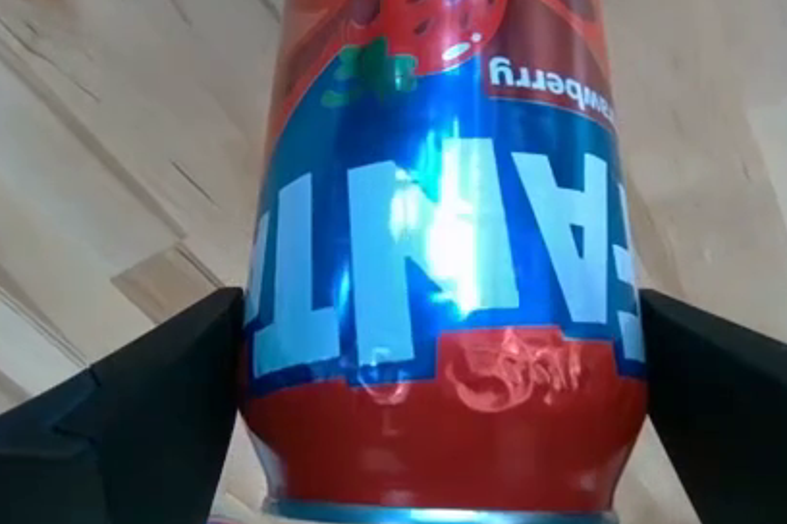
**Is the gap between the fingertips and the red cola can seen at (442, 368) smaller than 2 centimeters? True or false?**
False

